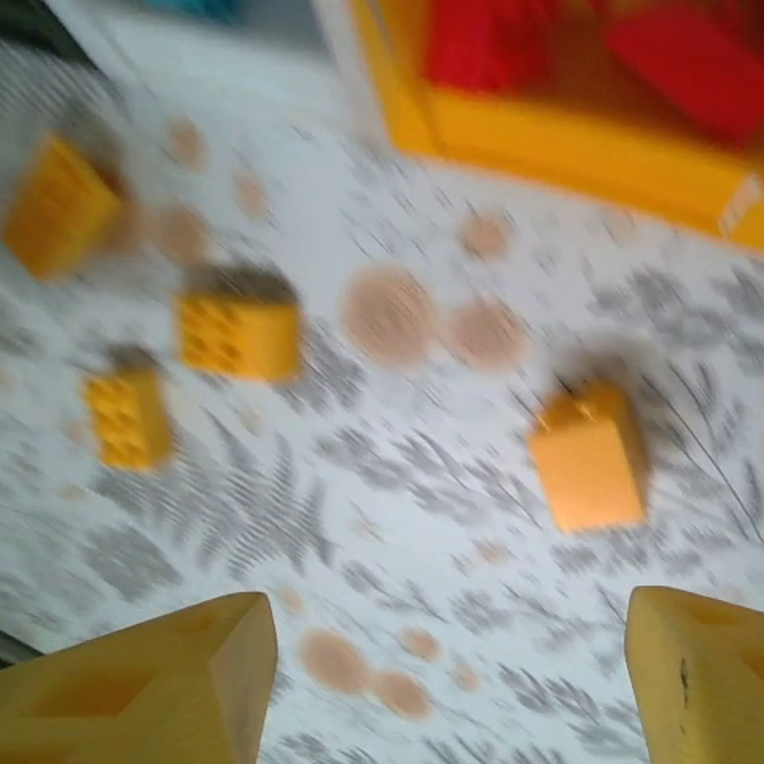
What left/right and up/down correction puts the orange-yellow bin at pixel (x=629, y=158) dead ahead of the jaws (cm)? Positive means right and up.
(5.0, 5.6)
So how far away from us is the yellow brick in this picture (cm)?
21.0
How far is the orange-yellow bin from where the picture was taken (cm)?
16.7
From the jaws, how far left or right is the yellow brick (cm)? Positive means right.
4.9
